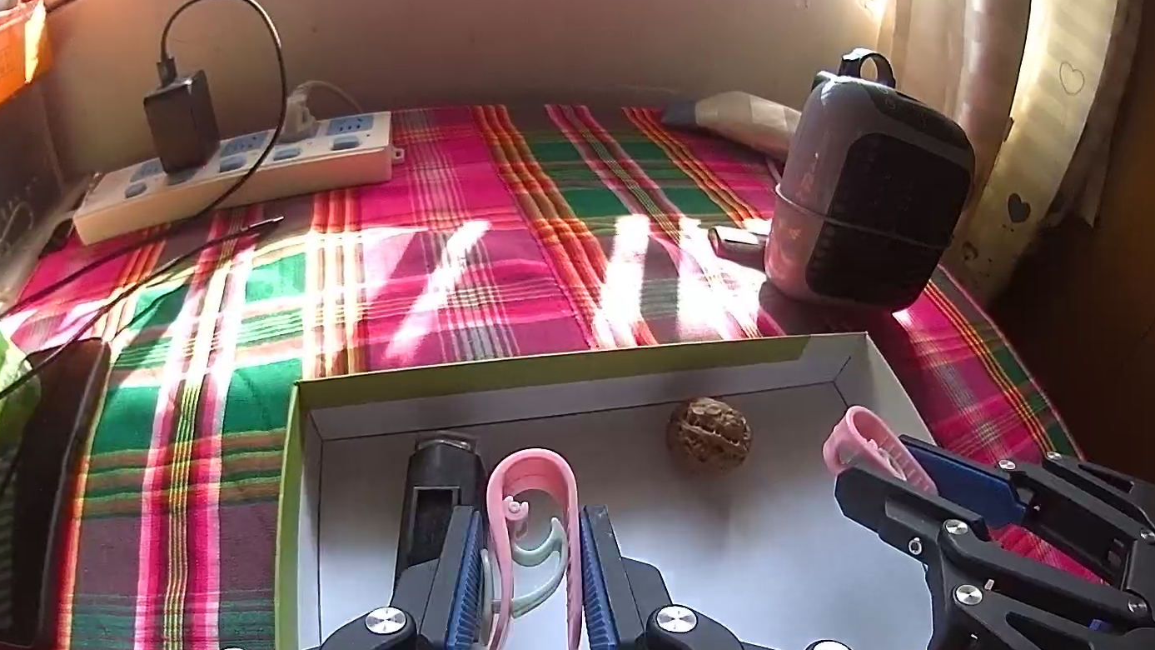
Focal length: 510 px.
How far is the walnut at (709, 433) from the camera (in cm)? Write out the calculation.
True size ≈ 2.6 cm
Endpoints: (709, 397), (709, 472)
Size in the image = 472 − 397 = 75 px
Depth = focal length × true size / size in the image = 510 × 2.6 / 75 = 17.7 cm
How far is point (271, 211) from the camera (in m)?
0.285
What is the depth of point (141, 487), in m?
0.162
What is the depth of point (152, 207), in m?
0.268
